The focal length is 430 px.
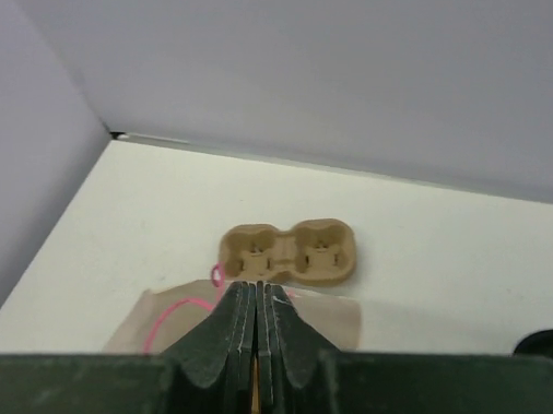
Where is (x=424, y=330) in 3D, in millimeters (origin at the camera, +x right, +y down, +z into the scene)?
(211, 177, 619)

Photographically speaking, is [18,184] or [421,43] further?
[18,184]

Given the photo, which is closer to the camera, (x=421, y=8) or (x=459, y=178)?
(x=421, y=8)

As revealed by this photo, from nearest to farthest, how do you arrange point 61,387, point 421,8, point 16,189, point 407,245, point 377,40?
point 61,387
point 421,8
point 377,40
point 407,245
point 16,189

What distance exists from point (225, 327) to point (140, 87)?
2.653 feet

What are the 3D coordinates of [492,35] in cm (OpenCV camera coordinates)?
(25.8, -20.5, 52.5)

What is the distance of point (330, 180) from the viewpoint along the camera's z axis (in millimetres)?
800

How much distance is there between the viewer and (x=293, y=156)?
2.787 feet

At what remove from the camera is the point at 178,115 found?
0.861 meters

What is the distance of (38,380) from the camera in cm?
3.9

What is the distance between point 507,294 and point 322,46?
44.4 cm

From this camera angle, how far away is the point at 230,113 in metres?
0.805

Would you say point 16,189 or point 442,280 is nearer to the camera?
point 442,280

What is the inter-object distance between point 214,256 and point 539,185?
1.783ft

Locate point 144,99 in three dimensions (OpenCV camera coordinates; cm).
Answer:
(-26.5, -21.5, 85.7)

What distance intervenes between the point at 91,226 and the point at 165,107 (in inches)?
11.02

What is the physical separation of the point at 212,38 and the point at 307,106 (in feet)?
0.611

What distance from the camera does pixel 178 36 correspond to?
688mm

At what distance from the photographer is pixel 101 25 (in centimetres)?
72.1

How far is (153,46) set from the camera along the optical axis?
72.3cm

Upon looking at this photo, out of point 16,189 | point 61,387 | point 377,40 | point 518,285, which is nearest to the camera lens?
point 61,387

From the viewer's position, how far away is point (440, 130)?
673 mm

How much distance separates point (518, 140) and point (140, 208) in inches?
26.12
